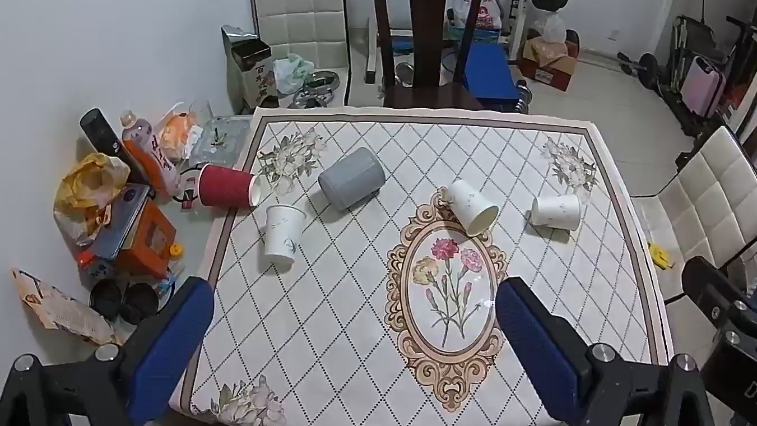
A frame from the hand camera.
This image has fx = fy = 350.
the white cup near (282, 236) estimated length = 3.9 inches
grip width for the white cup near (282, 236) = 2.3 inches
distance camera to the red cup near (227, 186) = 24.7 inches
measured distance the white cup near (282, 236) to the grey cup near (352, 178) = 6.3 inches
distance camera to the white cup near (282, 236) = 22.2 inches
